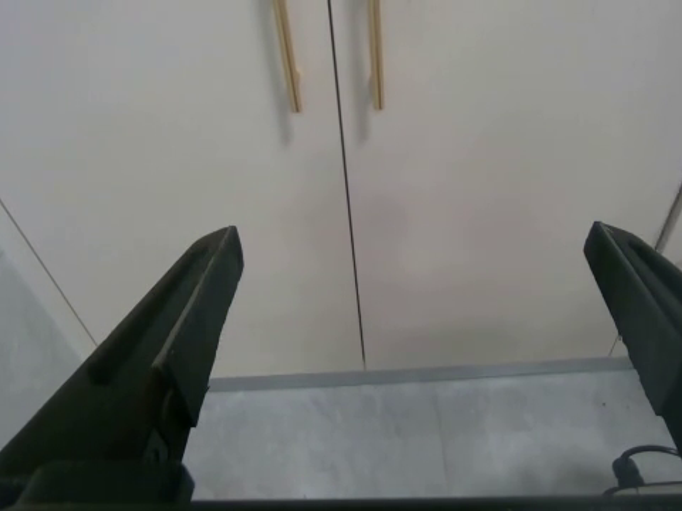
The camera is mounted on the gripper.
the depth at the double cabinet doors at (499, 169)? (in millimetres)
494

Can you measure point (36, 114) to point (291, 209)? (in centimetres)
26.5

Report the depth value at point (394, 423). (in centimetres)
78.7

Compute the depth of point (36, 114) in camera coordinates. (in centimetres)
48.1

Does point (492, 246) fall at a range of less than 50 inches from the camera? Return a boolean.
true

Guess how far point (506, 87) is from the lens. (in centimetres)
43.5

